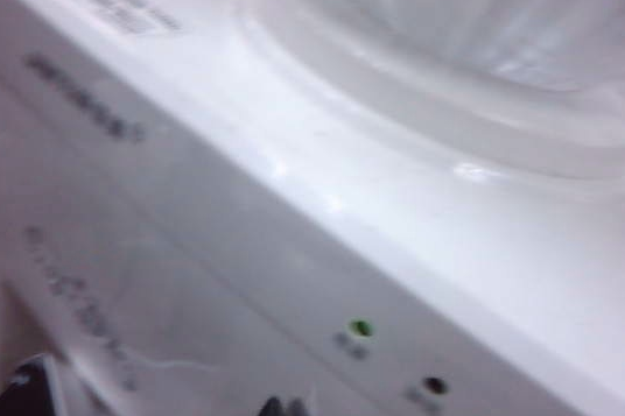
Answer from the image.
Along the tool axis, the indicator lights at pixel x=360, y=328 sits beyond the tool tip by 0.04m.
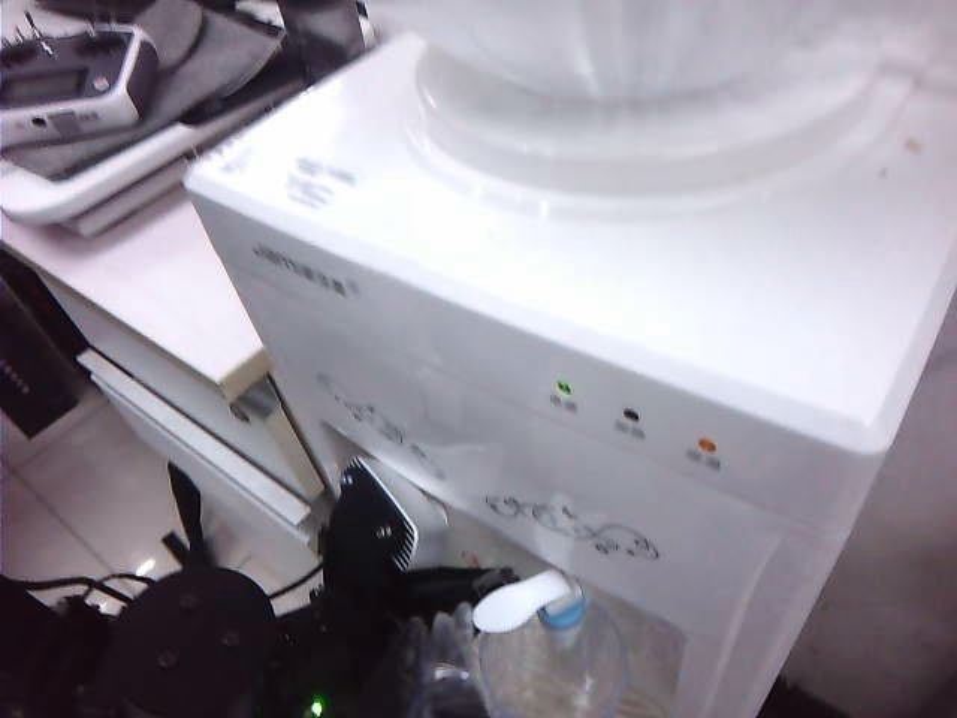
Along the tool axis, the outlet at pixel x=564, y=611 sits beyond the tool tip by 0.16m.
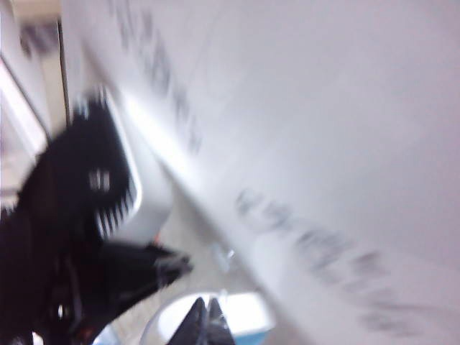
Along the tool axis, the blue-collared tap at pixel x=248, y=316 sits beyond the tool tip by 0.02m.
